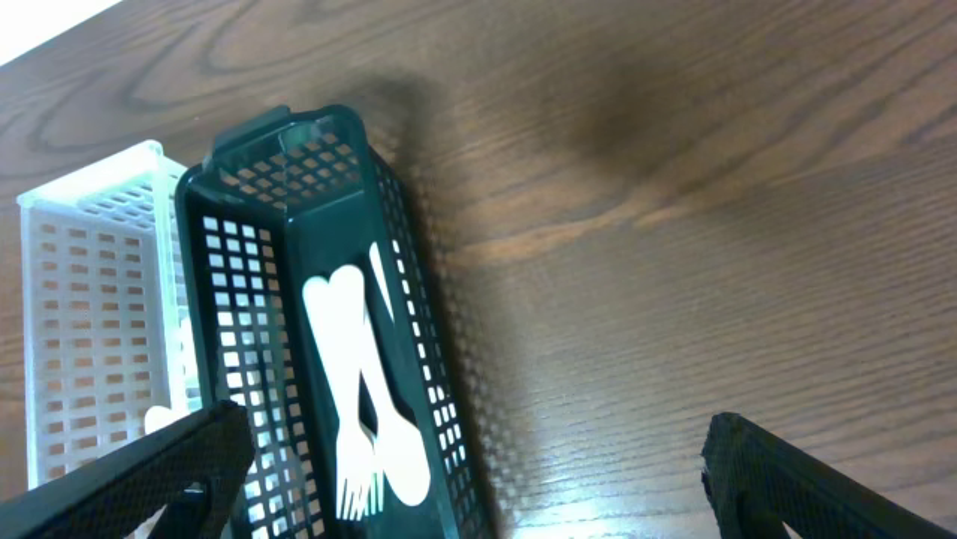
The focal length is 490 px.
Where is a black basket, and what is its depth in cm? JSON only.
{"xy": [290, 199], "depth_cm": 33.3}
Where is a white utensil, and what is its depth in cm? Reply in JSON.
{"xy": [334, 307], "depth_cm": 32.4}
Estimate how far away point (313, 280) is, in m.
0.336
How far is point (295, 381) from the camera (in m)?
0.321
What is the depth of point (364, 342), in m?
0.316
